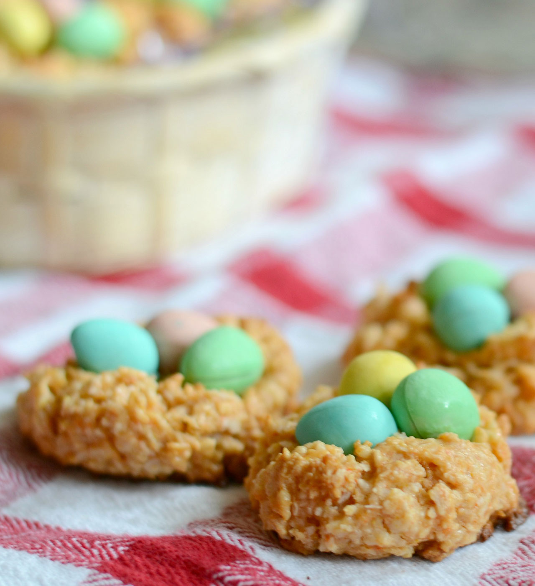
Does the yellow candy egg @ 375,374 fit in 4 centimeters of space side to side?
Yep
